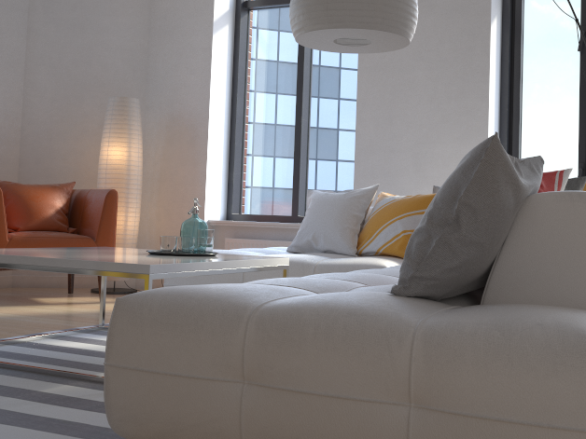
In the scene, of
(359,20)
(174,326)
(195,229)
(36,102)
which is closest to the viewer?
(174,326)

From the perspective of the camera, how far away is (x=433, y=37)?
5.91 meters

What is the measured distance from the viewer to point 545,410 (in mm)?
1657

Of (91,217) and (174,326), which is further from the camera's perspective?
(91,217)

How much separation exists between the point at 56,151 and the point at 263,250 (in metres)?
2.64

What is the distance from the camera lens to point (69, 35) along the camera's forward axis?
6.84m

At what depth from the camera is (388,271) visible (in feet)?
10.9

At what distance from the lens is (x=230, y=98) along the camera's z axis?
7.03 metres

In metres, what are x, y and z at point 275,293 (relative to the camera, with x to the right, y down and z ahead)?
(-0.05, 0.19, 2.20)

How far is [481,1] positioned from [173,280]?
2956 mm

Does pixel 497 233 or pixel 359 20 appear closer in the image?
pixel 497 233

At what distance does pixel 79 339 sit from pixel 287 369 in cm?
234

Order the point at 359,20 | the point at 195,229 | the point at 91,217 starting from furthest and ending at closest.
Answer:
the point at 91,217 → the point at 195,229 → the point at 359,20

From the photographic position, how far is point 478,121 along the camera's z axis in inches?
227

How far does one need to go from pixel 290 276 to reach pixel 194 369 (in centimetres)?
232

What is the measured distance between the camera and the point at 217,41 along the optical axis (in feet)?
22.4

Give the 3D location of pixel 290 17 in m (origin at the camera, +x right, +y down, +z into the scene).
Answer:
(-0.01, -0.93, 3.76)

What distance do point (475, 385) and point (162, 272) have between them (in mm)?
1554

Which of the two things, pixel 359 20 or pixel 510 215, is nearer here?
pixel 510 215

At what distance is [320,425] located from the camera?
1882 mm

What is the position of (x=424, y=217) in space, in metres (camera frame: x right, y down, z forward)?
(0.35, -0.01, 2.20)

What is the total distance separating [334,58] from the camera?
677 centimetres

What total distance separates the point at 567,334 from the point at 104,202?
178 inches
